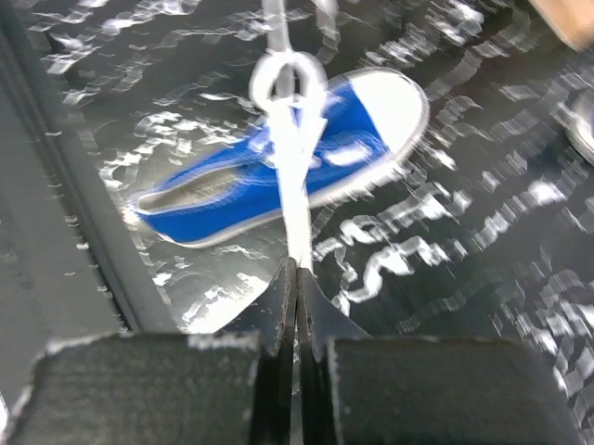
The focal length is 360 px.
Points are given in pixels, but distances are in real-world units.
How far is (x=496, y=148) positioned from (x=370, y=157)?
0.441ft

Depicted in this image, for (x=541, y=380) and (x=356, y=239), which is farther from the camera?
(x=356, y=239)

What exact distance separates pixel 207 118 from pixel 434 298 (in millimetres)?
269

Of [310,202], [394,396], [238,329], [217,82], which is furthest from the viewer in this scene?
[217,82]

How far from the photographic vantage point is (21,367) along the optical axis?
31.5cm

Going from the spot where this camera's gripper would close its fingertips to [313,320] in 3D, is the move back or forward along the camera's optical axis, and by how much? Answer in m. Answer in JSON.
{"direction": "back", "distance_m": 0.061}

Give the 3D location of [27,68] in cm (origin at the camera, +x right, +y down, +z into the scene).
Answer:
(-26.5, -15.3, 34.8)

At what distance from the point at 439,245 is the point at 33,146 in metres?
0.390

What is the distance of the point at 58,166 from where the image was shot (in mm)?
339

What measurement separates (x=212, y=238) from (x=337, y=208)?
11.5cm

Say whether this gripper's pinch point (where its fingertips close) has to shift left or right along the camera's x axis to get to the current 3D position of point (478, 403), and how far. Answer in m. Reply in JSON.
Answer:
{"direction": "right", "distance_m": 0.017}

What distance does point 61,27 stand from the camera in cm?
35.2

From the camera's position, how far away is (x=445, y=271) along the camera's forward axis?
12.99 inches

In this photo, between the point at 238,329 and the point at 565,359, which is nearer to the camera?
the point at 238,329

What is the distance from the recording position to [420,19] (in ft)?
1.167

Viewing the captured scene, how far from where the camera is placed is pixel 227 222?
29.5 cm

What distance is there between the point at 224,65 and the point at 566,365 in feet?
1.381

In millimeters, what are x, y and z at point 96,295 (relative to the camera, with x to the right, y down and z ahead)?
(-184, 62, 324)

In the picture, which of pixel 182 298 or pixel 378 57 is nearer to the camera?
pixel 182 298

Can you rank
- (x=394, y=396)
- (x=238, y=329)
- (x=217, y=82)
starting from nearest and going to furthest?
1. (x=394, y=396)
2. (x=238, y=329)
3. (x=217, y=82)

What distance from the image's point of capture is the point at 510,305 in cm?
32.7

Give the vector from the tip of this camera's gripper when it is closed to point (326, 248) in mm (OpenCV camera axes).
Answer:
(25, 1, 182)

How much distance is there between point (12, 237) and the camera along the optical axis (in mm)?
327

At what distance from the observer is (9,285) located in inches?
12.67

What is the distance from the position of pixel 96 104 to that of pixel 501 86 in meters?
0.391

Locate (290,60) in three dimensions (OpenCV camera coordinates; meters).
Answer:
(-0.010, -0.161, 0.350)

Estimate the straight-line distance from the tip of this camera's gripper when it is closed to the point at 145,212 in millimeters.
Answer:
150
